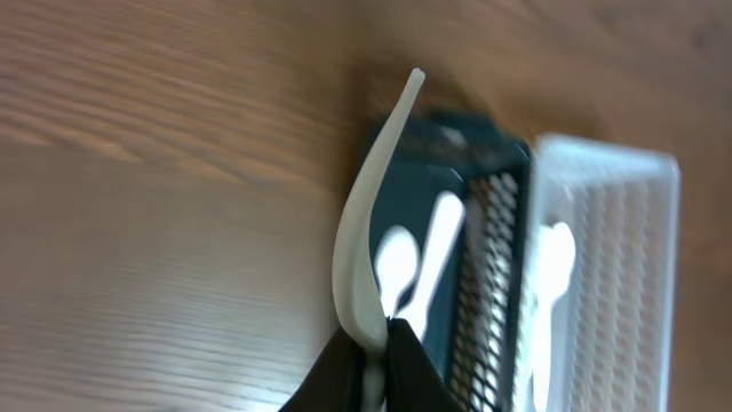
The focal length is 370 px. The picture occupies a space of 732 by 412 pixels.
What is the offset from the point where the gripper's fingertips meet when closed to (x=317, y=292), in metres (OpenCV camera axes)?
(-0.042, 0.039, 0.218)

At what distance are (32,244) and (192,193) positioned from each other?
0.113 meters

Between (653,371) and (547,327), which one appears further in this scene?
(653,371)

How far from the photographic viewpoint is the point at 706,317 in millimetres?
419

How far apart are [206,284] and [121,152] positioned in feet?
0.391

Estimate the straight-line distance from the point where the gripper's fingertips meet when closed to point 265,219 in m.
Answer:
0.226

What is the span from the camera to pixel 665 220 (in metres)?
0.403

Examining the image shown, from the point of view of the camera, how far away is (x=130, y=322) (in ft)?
0.915

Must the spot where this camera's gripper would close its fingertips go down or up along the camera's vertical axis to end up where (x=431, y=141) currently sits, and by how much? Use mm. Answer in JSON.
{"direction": "up", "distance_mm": 88}

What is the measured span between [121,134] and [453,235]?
0.283 metres

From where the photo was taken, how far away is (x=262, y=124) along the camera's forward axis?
1.002 feet

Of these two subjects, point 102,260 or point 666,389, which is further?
point 666,389

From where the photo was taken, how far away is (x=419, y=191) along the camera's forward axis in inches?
13.06

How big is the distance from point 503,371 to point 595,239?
0.197 m

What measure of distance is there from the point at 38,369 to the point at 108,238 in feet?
0.335

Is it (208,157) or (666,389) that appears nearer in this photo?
(208,157)

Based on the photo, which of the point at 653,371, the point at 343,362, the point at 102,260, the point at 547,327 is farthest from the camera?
the point at 653,371

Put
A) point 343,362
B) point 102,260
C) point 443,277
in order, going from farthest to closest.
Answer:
point 443,277, point 102,260, point 343,362

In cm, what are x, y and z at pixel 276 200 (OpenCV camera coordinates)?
(-7.6, -0.5, 30.7)

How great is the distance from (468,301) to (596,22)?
1.068 ft

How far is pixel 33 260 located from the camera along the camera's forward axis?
265 millimetres

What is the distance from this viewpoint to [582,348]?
1.238 feet

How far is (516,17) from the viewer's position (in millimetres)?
366

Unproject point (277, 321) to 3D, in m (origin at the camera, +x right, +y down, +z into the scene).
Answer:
(-0.075, 0.094, 0.305)

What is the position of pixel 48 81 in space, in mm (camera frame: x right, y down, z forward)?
(-235, -92, 269)

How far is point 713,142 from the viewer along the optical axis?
42.7cm

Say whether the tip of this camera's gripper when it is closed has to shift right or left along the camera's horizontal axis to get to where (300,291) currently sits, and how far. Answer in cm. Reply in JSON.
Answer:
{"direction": "left", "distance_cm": 5.6}
